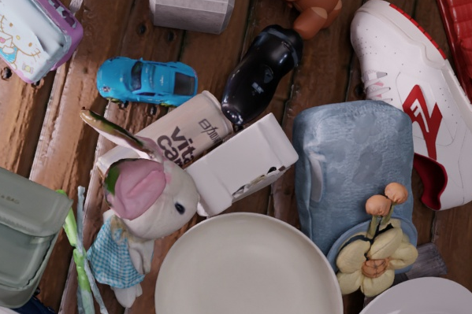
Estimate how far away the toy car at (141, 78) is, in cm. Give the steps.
Edge pixels: (95, 78), (197, 86)
True size ≈ 10.6 cm
Size in the image = sqrt((197 - 95)^2 + (86 - 78)^2) = 102 px
Focal length ≈ 720 px
Depth = focal length * true size / size in the image = 720 * 10.6 / 102 = 74.8 cm
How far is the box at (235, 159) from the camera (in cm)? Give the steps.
Edge pixels: (197, 209), (293, 146)
True size ≈ 11.4 cm
Size in the image = sqrt((293 - 197)^2 + (209 - 146)^2) = 115 px
Depth = focal length * true size / size in the image = 720 * 11.4 / 115 = 71.4 cm
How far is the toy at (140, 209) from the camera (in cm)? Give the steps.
Edge pixels: (118, 126), (127, 308)
True size ≈ 16.7 cm
Size in the image = sqrt((127 - 118)^2 + (308 - 126)^2) = 182 px
Depth = focal length * true size / size in the image = 720 * 16.7 / 182 = 66.1 cm
